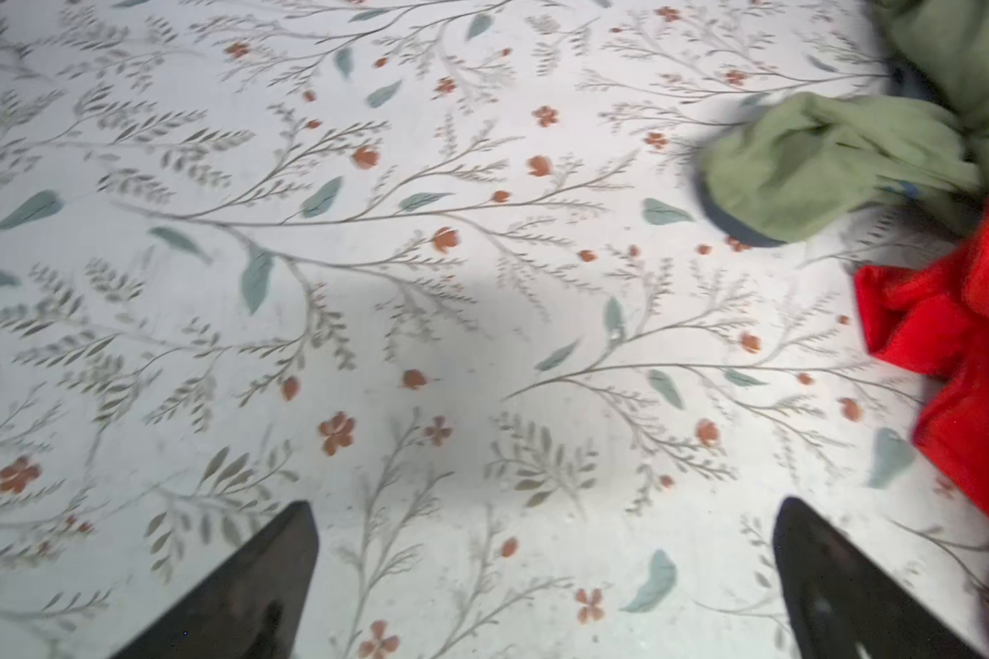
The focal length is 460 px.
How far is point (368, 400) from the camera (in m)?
0.217
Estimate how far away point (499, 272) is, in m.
0.252
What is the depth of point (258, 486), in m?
0.198
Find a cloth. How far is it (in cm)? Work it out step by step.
Location: (828, 156)
Opposite edges: (702, 176), (964, 151)
Size in pixels = √((964 − 702)² + (176 − 151)²) = 263 px
Physical size ≈ 15.9 cm
Distance from the camera = focal length × physical size ÷ size in pixels = 460 × 15.9 ÷ 263 = 27.8 cm
